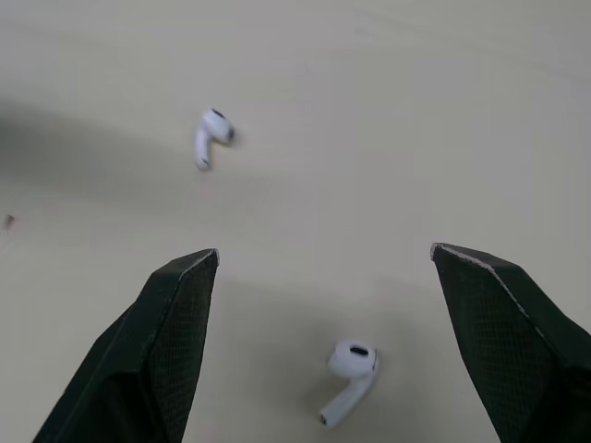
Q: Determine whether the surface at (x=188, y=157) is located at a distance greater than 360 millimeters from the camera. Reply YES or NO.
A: NO.
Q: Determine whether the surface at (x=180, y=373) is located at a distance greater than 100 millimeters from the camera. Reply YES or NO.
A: NO.
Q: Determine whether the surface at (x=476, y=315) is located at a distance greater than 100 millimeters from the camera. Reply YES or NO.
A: NO.
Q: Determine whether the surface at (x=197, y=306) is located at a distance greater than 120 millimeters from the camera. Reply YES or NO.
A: NO.
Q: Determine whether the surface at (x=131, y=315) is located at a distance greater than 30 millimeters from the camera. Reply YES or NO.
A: YES.
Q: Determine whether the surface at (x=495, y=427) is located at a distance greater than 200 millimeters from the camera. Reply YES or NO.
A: NO.
